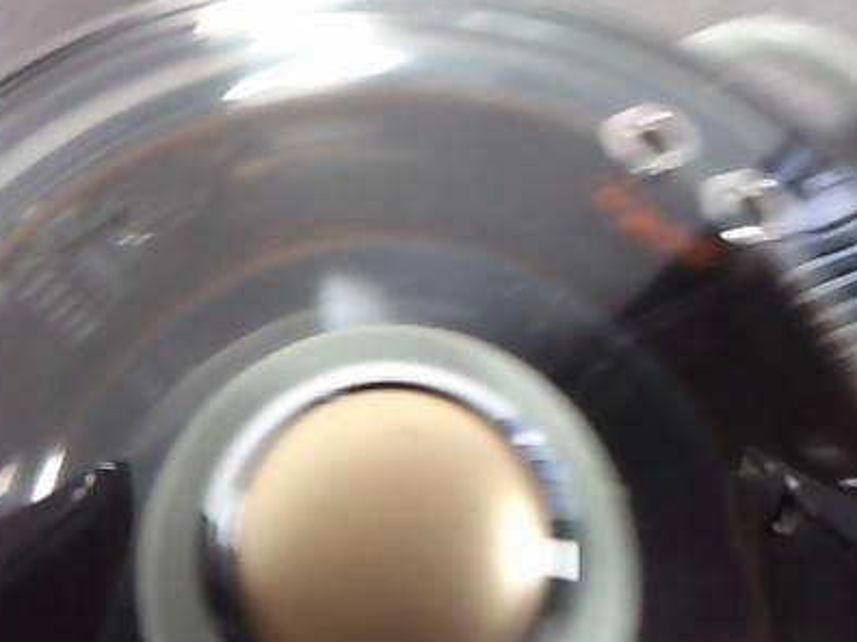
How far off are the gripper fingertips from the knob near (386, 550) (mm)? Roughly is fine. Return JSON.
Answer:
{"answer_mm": 12}
